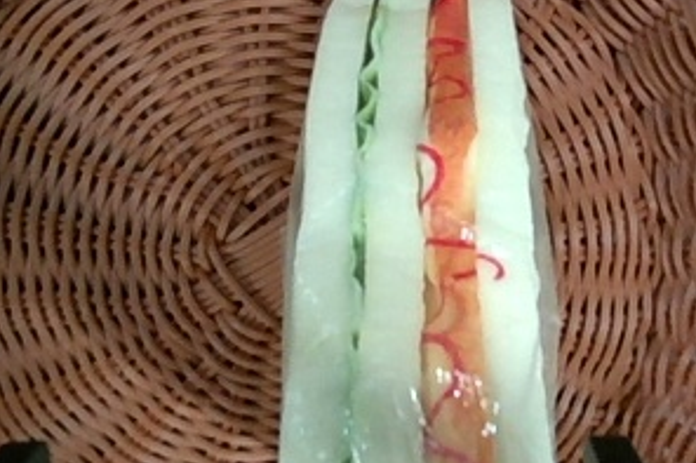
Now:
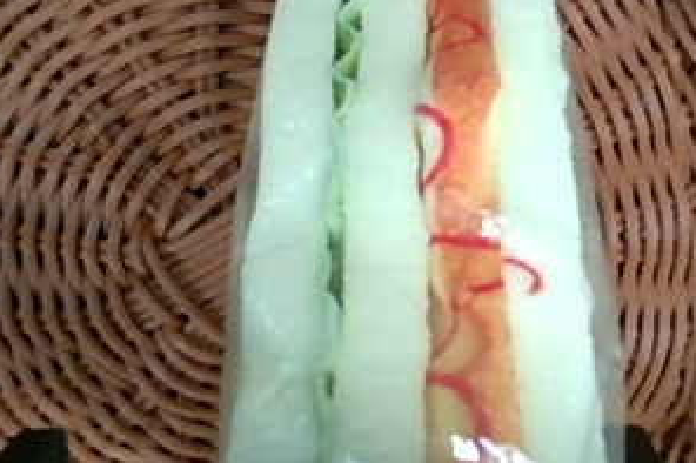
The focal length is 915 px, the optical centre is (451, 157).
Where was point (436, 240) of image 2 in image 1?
[430, 242]
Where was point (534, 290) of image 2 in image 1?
[498, 277]
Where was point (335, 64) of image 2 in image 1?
[358, 113]
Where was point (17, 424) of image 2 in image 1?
[108, 387]
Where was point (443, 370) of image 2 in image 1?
[433, 331]
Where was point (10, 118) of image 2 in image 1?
[105, 148]
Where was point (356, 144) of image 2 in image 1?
[373, 173]
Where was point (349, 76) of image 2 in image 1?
[368, 122]
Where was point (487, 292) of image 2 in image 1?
[465, 278]
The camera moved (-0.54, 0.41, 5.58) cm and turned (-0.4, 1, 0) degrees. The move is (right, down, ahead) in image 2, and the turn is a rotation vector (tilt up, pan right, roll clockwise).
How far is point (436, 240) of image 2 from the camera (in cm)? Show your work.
In image 1: (430, 242)
Lens distortion: small
Without the rotation = (430, 242) rotated by (0.4, -1, 0) degrees = (414, 236)
Shift in x = 414 - 436 = -22 px
Pixels from centre = 414 - 451 = -37 px
Depth = (focal length * move right - pixels from centre * move ahead) / shift = (915 * (-0.54) - (-37) * 5.58) / (-22) = (-494.1 - (-206.46)) / (-22) = -287.64 / (-22) = 13.1 cm
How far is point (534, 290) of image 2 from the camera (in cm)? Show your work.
In image 1: (498, 277)
Lens distortion: small
Without the rotation = (498, 277) rotated by (0.4, -1, 0) degrees = (482, 270)
Shift in x = 482 - 534 = -52 px
Pixels from centre = 482 - 451 = 31 px
Depth = (focal length * move right - pixels from centre * move ahead) / shift = (915 * (-0.54) - 31 * 5.58) / (-52) = (-494.1 - 172.98) / (-52) = -667.08 / (-52) = 12.8 cm
